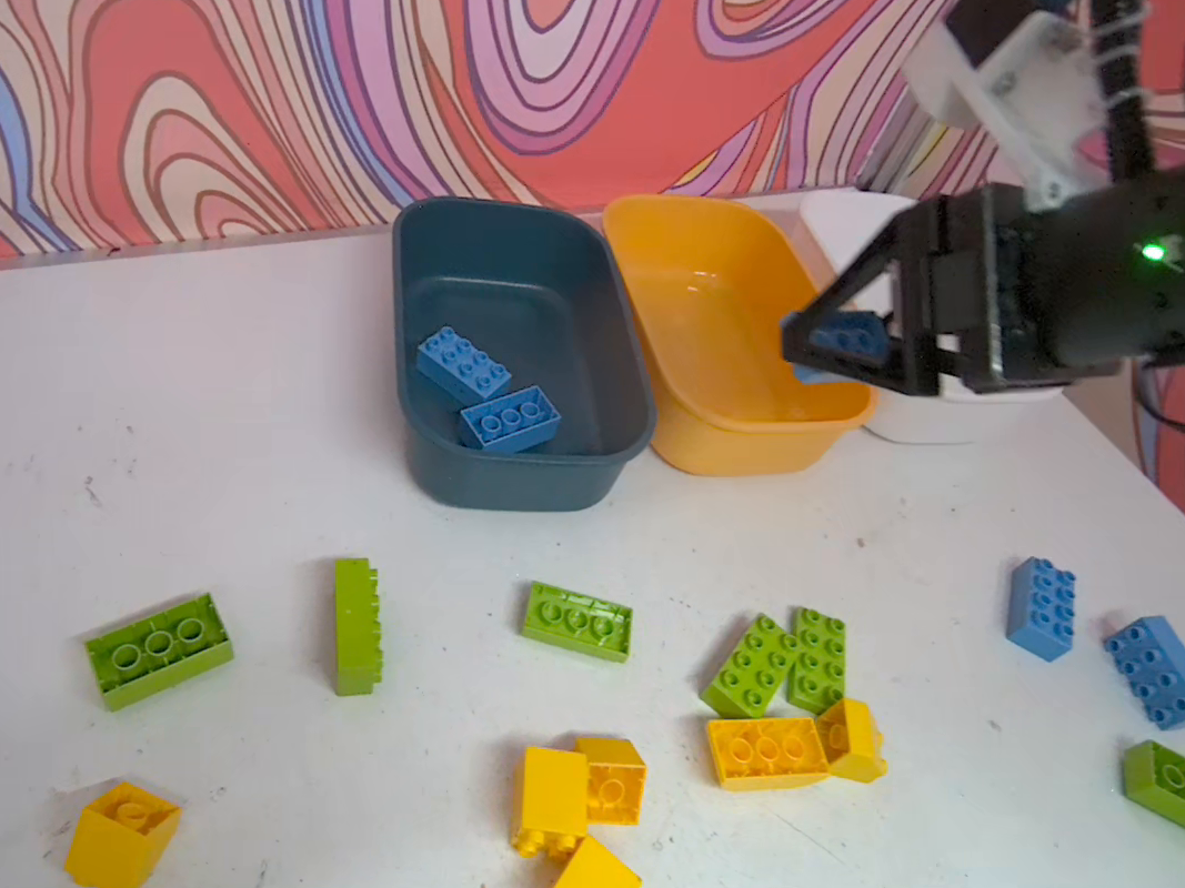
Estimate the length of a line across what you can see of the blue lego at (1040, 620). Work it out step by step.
True span ≈ 6.6 cm
Opposite edges: (1037, 656), (1046, 561)
Span in the image = √((1046 - 1037)² + (656 - 561)²) = 95 px
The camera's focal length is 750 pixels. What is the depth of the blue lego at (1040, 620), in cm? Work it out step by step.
Depth = focal length · true span / span in the image = 750 · 6.6 / 95 = 52.1 cm
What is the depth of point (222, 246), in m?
0.624
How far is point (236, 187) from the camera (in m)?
0.598
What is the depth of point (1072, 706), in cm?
48.9
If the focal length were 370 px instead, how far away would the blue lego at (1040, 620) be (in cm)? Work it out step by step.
Depth = focal length · true span / span in the image = 370 · 6.6 / 95 = 25.7 cm
